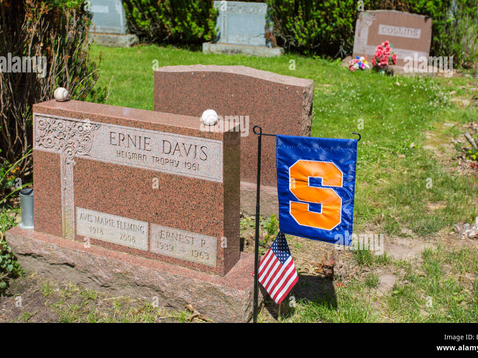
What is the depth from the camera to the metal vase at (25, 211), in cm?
476.6
